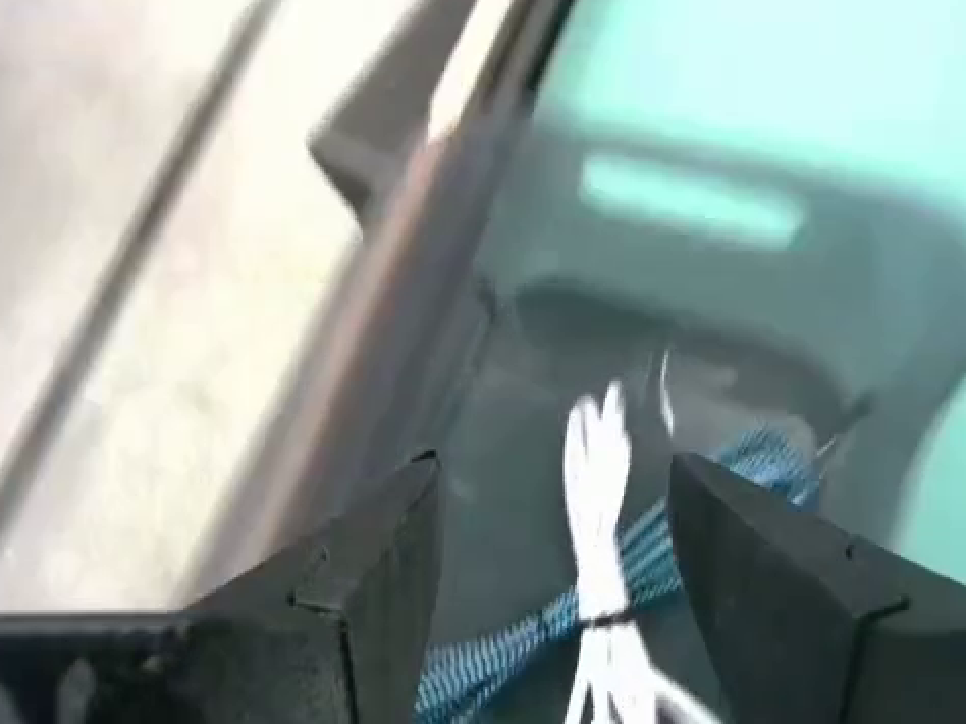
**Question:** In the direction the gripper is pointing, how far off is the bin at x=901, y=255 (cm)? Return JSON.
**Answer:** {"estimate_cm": 11.4}

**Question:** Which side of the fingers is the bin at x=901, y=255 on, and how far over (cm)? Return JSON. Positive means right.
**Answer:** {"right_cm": 11.9}

